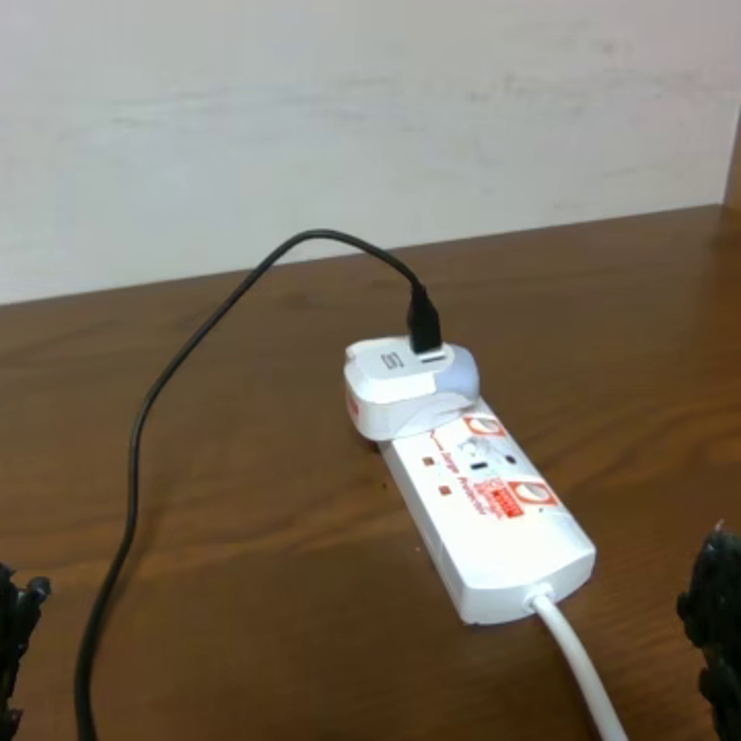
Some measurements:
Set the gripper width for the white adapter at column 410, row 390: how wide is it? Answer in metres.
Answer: 0.067
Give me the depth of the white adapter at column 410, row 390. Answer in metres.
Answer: 0.341
